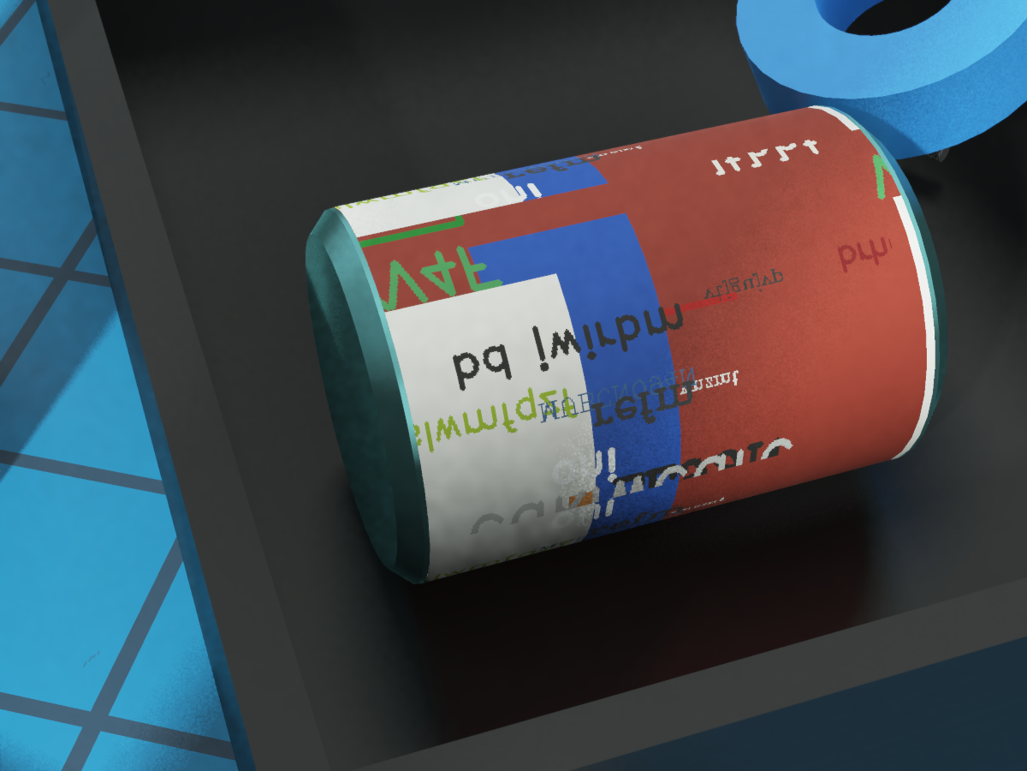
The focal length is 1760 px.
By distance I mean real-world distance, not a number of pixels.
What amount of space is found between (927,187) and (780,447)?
13.9 cm

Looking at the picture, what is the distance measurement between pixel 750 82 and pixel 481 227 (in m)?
0.179

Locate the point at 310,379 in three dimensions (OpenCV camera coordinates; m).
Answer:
(-0.046, -0.001, 0.396)

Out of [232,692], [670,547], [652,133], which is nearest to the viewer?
[232,692]

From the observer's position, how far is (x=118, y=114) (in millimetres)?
345

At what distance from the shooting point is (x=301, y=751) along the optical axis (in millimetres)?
243

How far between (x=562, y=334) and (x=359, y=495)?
0.067 meters

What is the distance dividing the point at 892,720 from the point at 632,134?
23.0 cm

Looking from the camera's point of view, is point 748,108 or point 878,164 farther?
point 748,108

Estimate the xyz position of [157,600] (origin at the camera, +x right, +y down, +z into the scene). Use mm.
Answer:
(-72, 43, 356)

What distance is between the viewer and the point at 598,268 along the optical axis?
315 mm

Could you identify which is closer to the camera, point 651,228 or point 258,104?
point 651,228

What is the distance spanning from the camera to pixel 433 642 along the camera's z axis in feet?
1.131

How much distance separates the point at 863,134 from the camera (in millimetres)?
338

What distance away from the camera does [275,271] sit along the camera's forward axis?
1.381 feet

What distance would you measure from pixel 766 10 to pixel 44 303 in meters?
0.180

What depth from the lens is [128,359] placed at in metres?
0.404

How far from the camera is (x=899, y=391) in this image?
1.090 feet

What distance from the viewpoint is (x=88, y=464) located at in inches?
15.02

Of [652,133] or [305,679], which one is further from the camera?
[652,133]

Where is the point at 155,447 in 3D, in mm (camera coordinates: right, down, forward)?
(-75, 13, 368)

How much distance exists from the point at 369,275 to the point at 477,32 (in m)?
0.198

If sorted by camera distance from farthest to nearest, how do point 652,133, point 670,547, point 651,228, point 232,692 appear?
point 652,133, point 670,547, point 651,228, point 232,692
